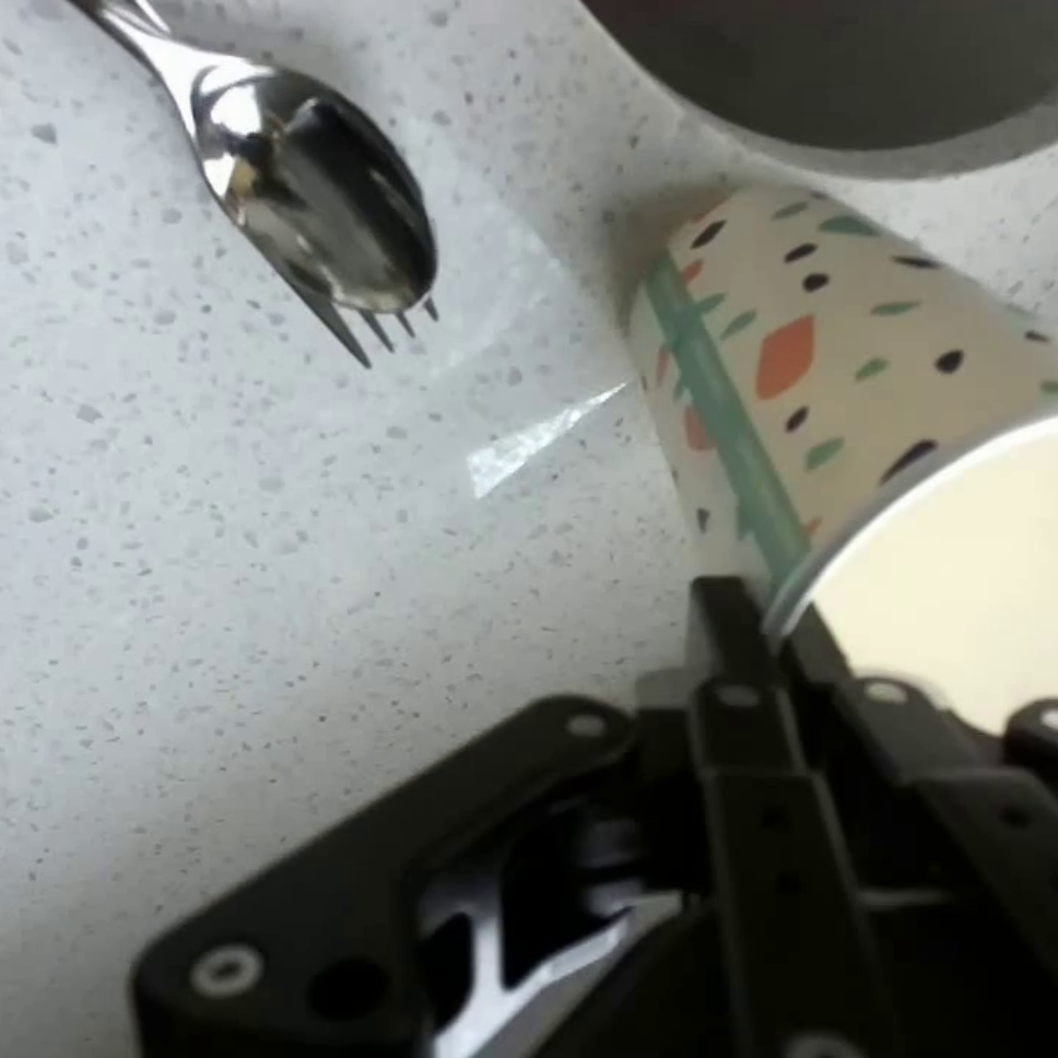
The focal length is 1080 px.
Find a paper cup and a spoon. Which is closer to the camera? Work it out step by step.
Paper cup: at (850, 338), depth ≈ 16.4 cm
Spoon: at (335, 193), depth ≈ 18.6 cm
Depths: 16.4 < 18.6
Answer: paper cup
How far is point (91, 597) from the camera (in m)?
0.26
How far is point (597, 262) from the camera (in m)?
0.24
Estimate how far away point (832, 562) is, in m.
0.14
